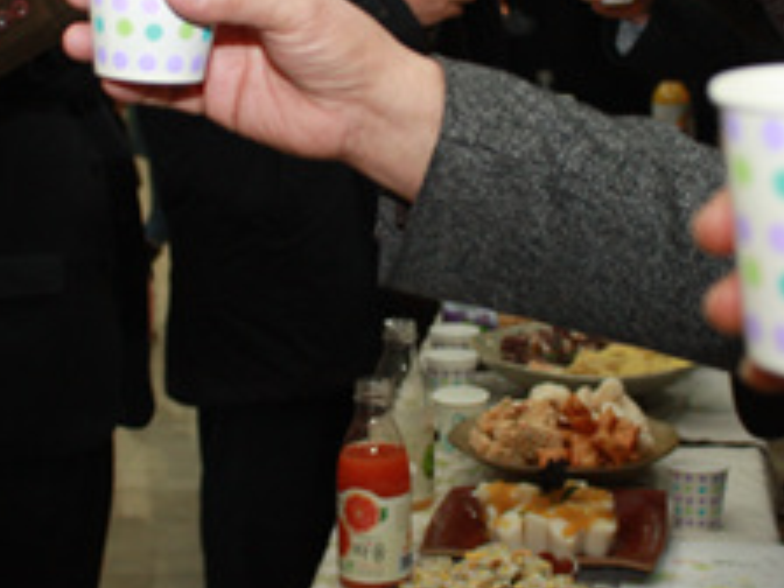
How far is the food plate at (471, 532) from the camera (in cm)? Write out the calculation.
Edge pixels: (433, 513), (669, 533)
True size ≈ 34.3 cm
Size in the image = √((669 - 433)² + (533 - 513)²) = 237 px
Focal length ≈ 1630 px
Depth = focal length × true size / size in the image = 1630 × 34.3 / 237 = 235.9 cm
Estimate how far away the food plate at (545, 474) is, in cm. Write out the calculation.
Edge pixels: (447, 444), (680, 441)
True size ≈ 36.6 cm
Size in the image = √((680 - 447)² + (444 - 441)²) = 233 px
Depth = focal length × true size / size in the image = 1630 × 36.6 / 233 = 256.0 cm
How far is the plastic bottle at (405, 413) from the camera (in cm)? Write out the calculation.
Edge pixels: (413, 323), (413, 503)
True size ≈ 30.0 cm
Size in the image = 503 - 323 = 180 px
Depth = focal length × true size / size in the image = 1630 × 30.0 / 180 = 271.7 cm
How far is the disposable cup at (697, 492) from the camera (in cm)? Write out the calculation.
Edge pixels: (697, 463), (697, 530)
True size ≈ 10.2 cm
Size in the image = 530 - 463 = 67 px
Depth = focal length × true size / size in the image = 1630 × 10.2 / 67 = 248.1 cm
